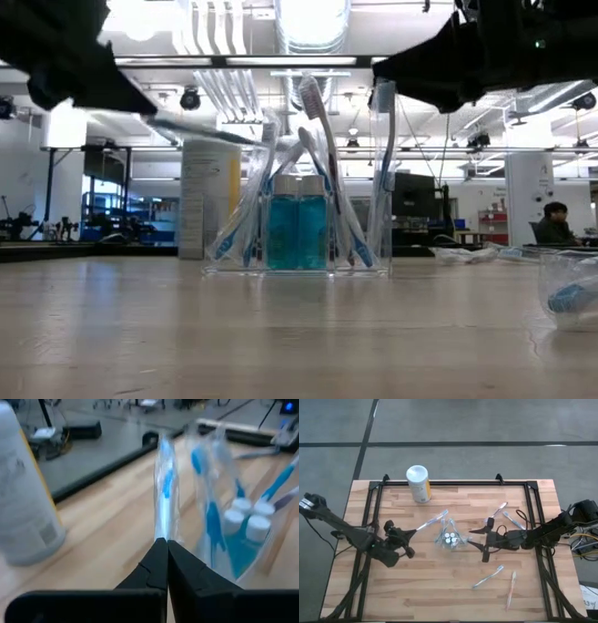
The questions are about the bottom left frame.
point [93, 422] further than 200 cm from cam Yes.
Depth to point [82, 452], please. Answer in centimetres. 294.2 cm.
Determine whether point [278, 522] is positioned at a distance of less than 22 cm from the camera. No.
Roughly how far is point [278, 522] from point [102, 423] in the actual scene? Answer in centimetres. 417.0 cm.
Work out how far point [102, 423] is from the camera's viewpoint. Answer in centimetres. 396.6 cm.
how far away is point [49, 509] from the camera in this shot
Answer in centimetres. 31.0 cm.
